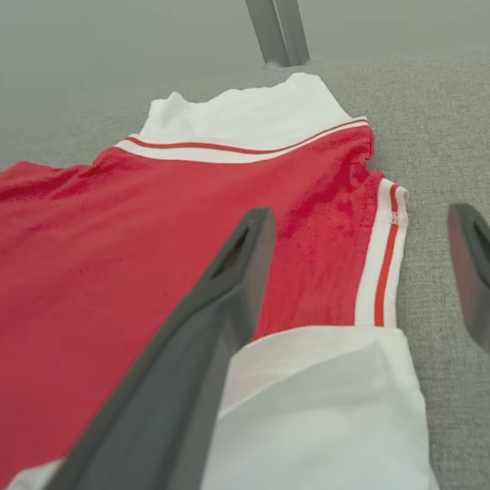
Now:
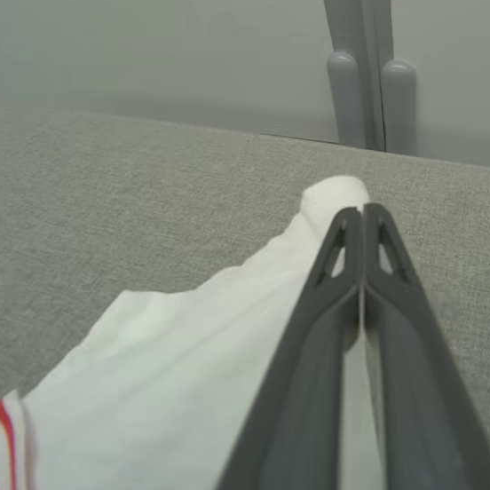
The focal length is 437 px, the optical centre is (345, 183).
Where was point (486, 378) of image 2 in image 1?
[424, 80]
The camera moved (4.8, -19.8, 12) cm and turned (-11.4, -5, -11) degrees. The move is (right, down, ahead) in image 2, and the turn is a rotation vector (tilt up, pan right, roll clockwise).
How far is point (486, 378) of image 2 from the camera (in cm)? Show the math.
Match in image 1: (424, 80)
Lens distortion: small
Corrected for the turn = (424, 80) rotated by (11.4, 5, 11) degrees = (500, 2)
Parallax in y = 2 - 378 = -376 px
Pixels from centre = 2 - 183 = -181 px
Depth = (focal length × move down - pixels from centre × move ahead) / parallax = (437 × (-19.8) - (-181) × 12) / (-376) = (-8652.6 - (-2172)) / (-376) = -6480.6 / (-376) = 17.2 cm
